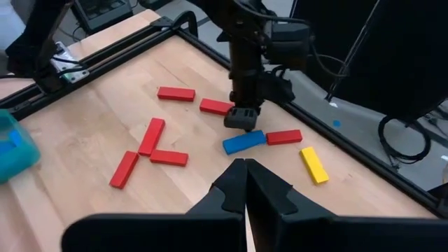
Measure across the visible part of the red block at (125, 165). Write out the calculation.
Real size ~ 7.5 cm
Opposite edges: (115, 187), (133, 152)
Apparent size = sqrt((133 - 115)**2 + (187 - 152)**2) = 39 px
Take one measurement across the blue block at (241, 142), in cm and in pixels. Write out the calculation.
Real size ~ 9.4 cm
Opposite edges: (224, 148), (265, 135)
Apparent size = sqrt((265 - 224)**2 + (148 - 135)**2) = 43 px
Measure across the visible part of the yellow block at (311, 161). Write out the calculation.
Real size ~ 7.3 cm
Opposite edges: (305, 148), (322, 182)
Apparent size = sqrt((322 - 305)**2 + (182 - 148)**2) = 38 px
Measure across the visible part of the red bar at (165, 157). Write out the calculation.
Real size ~ 7.4 cm
Opposite edges: (151, 155), (187, 160)
Apparent size = sqrt((187 - 151)**2 + (160 - 155)**2) = 36 px
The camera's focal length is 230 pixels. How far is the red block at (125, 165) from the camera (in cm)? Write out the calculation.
Distance from the camera = focal length * real size / apparent size = 230 * 7.5 / 39 = 44.2 cm
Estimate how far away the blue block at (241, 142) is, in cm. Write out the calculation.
Distance from the camera = focal length * real size / apparent size = 230 * 9.4 / 43 = 50.3 cm
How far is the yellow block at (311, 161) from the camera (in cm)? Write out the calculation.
Distance from the camera = focal length * real size / apparent size = 230 * 7.3 / 38 = 44.2 cm
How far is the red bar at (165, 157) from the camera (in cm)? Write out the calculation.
Distance from the camera = focal length * real size / apparent size = 230 * 7.4 / 36 = 47.3 cm
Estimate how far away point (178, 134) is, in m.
0.509
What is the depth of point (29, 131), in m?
0.515
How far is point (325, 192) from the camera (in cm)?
43.4
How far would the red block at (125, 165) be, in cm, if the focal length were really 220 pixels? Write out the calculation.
Distance from the camera = focal length * real size / apparent size = 220 * 7.5 / 39 = 42.3 cm
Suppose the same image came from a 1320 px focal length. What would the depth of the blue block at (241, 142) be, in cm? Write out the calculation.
Distance from the camera = focal length * real size / apparent size = 1320 * 9.4 / 43 = 288.6 cm
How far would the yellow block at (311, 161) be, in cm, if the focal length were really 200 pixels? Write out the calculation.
Distance from the camera = focal length * real size / apparent size = 200 * 7.3 / 38 = 38.4 cm
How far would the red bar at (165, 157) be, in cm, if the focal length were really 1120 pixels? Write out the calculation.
Distance from the camera = focal length * real size / apparent size = 1120 * 7.4 / 36 = 230.2 cm
